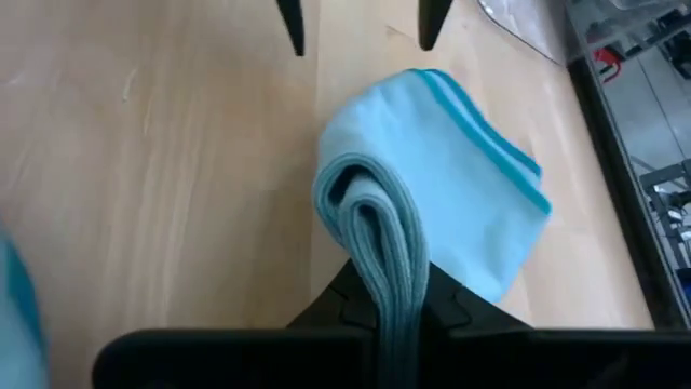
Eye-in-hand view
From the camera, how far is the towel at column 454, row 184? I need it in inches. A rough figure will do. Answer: The towel at column 454, row 184 sits about 7 in away.
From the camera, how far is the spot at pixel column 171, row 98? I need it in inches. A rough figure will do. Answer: The spot at pixel column 171, row 98 sits about 5 in away.
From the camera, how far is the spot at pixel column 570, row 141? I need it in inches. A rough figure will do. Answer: The spot at pixel column 570, row 141 sits about 12 in away.
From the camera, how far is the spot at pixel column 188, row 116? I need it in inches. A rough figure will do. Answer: The spot at pixel column 188, row 116 sits about 5 in away.
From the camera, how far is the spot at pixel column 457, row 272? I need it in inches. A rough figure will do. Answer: The spot at pixel column 457, row 272 sits about 6 in away.
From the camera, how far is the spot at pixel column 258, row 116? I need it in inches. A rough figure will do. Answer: The spot at pixel column 258, row 116 sits about 6 in away.
